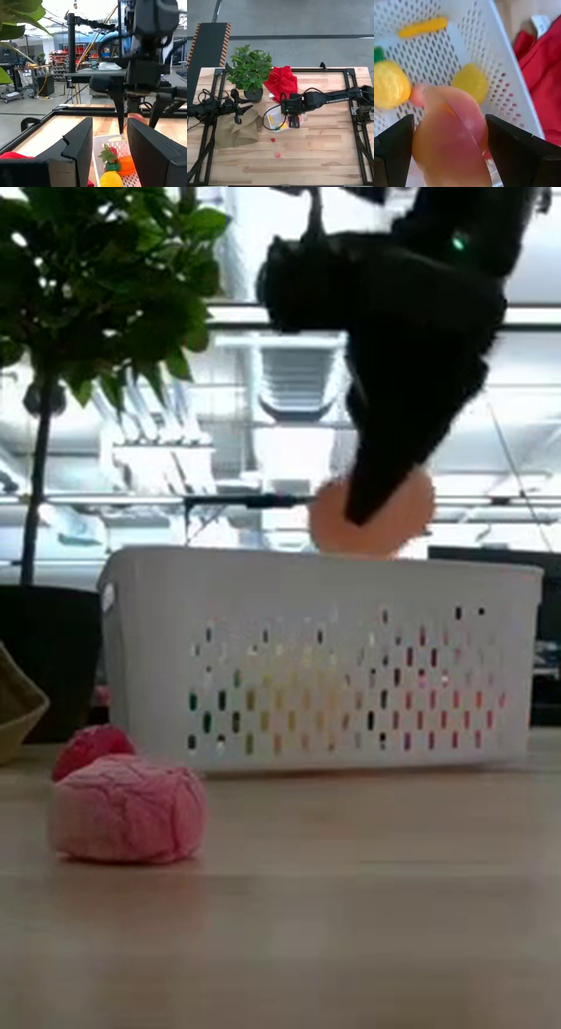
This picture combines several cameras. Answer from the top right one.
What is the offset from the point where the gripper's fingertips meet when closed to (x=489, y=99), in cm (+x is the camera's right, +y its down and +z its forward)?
(3.5, -1.0, 10.7)

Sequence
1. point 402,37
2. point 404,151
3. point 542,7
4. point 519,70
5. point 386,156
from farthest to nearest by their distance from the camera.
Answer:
point 542,7 > point 402,37 > point 519,70 > point 404,151 > point 386,156

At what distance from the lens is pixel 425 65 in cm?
21.7

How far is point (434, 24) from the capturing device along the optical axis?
214 mm

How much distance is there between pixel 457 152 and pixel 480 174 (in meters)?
0.016

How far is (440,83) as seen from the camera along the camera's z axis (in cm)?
22.2

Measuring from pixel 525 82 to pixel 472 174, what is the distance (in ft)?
0.643

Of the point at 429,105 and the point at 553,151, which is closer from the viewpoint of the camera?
the point at 553,151

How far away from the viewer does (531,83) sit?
259 millimetres

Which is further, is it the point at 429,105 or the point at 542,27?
the point at 542,27

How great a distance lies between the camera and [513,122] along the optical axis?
0.194m

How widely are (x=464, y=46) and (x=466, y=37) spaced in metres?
0.016

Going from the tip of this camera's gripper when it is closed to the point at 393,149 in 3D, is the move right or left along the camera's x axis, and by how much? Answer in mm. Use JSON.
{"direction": "left", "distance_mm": 20}

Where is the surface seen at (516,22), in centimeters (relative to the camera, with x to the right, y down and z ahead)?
(7.0, -10.6, 26.5)

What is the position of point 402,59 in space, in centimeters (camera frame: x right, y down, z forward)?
(-8.4, -4.4, 20.8)

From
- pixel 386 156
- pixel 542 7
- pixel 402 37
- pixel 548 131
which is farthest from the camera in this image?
pixel 542 7

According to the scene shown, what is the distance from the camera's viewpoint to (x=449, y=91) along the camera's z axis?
0.107 metres

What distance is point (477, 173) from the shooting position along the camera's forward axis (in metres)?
0.084

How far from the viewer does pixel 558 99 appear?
262mm

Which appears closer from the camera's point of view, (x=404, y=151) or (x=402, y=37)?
(x=404, y=151)

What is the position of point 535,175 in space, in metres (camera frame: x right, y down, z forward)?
(0.024, 0.030, 0.067)

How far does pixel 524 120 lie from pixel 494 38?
0.086 m

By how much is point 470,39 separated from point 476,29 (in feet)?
0.061

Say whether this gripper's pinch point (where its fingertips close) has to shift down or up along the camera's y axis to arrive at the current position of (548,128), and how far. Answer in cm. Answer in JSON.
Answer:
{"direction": "down", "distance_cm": 2.8}

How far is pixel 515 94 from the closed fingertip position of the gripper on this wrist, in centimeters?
8.9

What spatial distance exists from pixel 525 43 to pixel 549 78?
60 mm

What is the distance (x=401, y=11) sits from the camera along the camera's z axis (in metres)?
0.169
